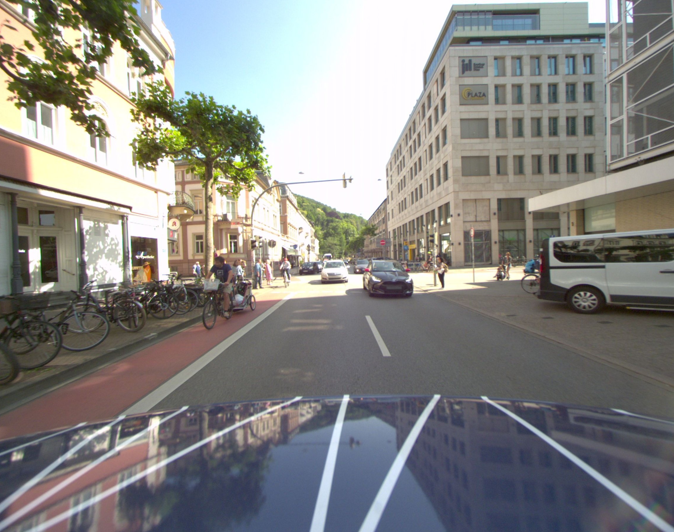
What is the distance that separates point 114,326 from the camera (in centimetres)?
593

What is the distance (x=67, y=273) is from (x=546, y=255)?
645 inches

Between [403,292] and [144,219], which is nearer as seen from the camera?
[403,292]

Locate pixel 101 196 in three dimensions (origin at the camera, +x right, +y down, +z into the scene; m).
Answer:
(-9.98, -2.96, 11.80)

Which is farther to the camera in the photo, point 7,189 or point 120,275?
point 120,275

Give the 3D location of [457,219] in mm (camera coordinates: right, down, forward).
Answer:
(13881, -5294, 30005)

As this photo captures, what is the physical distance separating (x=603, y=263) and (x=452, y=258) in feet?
86.3

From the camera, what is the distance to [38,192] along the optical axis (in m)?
9.23

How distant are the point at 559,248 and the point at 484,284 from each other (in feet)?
29.1

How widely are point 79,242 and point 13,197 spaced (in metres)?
2.46

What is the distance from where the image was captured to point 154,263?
15.3m

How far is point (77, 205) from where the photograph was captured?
10436mm

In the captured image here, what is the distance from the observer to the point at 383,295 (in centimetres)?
1192

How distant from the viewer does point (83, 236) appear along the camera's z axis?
11.2 m

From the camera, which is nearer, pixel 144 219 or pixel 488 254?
pixel 144 219

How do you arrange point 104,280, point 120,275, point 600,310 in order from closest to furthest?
point 600,310, point 104,280, point 120,275

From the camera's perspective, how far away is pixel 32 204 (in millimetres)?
9393

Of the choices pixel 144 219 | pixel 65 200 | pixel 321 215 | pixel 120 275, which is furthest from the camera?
pixel 321 215

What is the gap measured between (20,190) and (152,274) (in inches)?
286

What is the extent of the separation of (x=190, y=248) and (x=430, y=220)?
31588 millimetres

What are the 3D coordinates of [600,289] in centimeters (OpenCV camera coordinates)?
(612, 55, 597)

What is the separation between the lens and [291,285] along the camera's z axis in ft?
61.0

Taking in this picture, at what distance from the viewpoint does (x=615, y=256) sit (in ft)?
19.2
